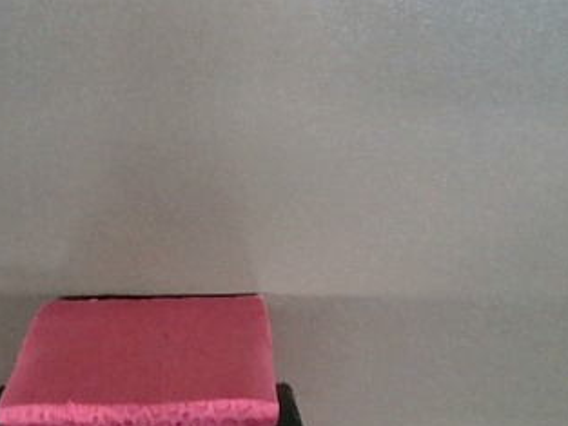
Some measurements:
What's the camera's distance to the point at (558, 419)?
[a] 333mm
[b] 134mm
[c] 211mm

c

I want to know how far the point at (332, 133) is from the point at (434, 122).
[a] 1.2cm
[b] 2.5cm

b

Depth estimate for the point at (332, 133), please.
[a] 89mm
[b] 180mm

b

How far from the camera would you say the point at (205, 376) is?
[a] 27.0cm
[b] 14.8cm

b

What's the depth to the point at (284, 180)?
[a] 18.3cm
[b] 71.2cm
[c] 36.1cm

a

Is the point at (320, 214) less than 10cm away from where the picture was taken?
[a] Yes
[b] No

b

